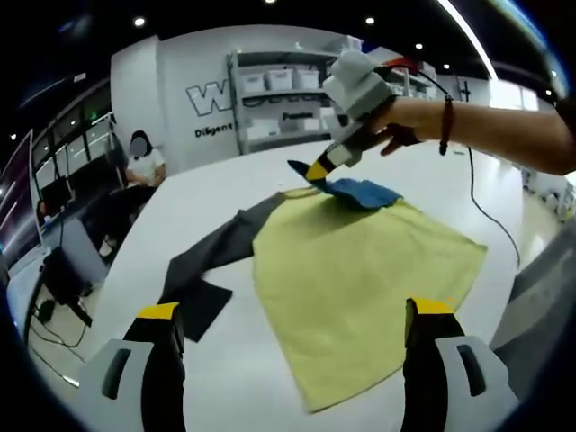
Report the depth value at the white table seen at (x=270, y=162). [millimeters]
807
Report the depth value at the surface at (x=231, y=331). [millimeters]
182
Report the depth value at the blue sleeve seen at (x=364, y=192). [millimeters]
442
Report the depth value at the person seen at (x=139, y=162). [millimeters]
1498
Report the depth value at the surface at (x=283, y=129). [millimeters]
2697
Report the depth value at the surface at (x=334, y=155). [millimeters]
234
